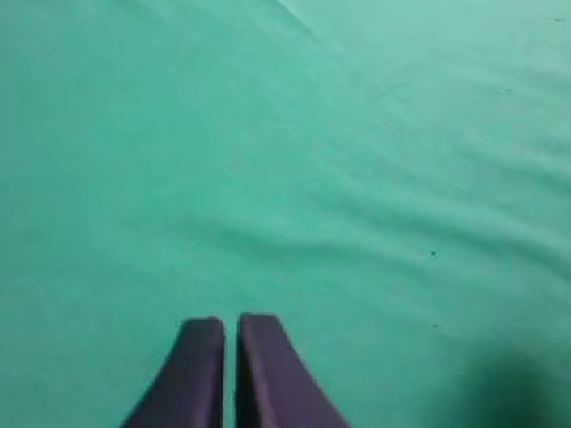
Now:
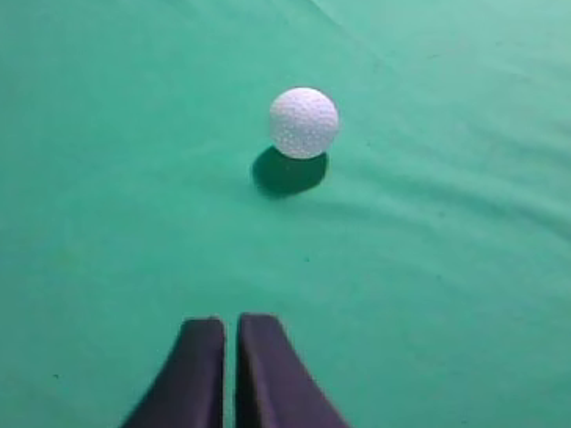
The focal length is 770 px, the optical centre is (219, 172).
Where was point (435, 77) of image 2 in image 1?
[415, 91]
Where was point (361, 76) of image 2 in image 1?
[339, 92]
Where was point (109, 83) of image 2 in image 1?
[71, 111]
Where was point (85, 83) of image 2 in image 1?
[46, 112]
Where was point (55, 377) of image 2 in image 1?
out of view
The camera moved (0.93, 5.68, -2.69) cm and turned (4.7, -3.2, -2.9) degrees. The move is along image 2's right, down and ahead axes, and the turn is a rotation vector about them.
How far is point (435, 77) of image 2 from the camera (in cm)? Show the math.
Same point in image 1: (415, 91)
Lens distortion: small
With the camera's turn undone = (415, 91) rotated by (-4.7, 3.2, 2.9) degrees = (463, 165)
Shift in y = 165 - 77 = 88 px
Pixels from centre = 165 - 172 = -7 px
Depth = (focal length · move down - pixels from centre · move ahead) / shift = (770 · 5.68 - (-7) · (-2.69)) / 88 = (4373.6 - 18.83) / 88 = 4354.77 / 88 = 49.5 cm
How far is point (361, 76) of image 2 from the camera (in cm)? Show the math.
Same point in image 1: (339, 92)
Lens distortion: small
With the camera's turn undone = (339, 92) rotated by (-4.7, 3.2, 2.9) degrees = (385, 162)
Shift in y = 162 - 76 = 86 px
Pixels from centre = 162 - 172 = -10 px
Depth = (focal length · move down - pixels from centre · move ahead) / shift = (770 · 5.68 - (-10) · (-2.69)) / 86 = (4373.6 - 26.9) / 86 = 4346.7 / 86 = 50.5 cm
